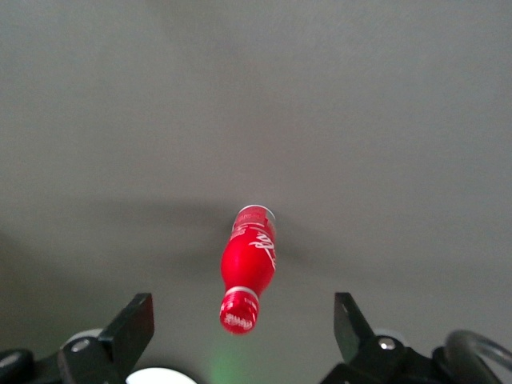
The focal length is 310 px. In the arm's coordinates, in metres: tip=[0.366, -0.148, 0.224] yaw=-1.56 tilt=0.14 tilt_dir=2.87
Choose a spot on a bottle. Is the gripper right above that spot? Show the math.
Bottle: pixel (248, 264)
Where the gripper would land: (259, 187)
Error right in the image: about -0.002 m
Error up in the image: about -0.024 m
Image right, in the arm's axes = (cos(yaw), sin(yaw)) = (cos(-1.56), sin(-1.56)) = (0.011, -1.000)
Image up, in the arm's axes = (-sin(yaw), cos(yaw)) = (1.000, 0.011)
Move = error right * image right + error up * image up = -0.002 * (0.011, -1.000) + (-0.024) * (1.000, 0.011) = (-0.024, 0.002) m
Target = tip + move = (0.366, -0.148) + (-0.024, 0.002) = (0.342, -0.146) m
Length of the move = sqrt((-0.024)^2 + 0.002^2) = 0.024 m
Lined up (within 0.02 m)? 0.024 >= 0.02, so no
